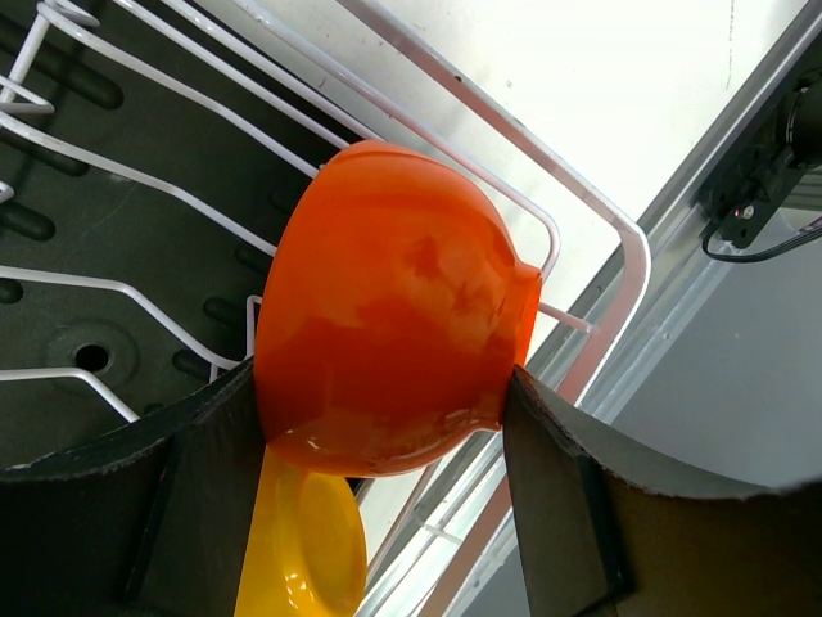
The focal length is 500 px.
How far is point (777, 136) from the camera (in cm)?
35.9
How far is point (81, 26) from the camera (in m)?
0.18
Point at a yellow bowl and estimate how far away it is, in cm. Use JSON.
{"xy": [306, 562], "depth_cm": 15.0}
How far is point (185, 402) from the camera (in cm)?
10.6
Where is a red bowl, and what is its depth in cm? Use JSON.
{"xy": [401, 301], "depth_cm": 12.4}
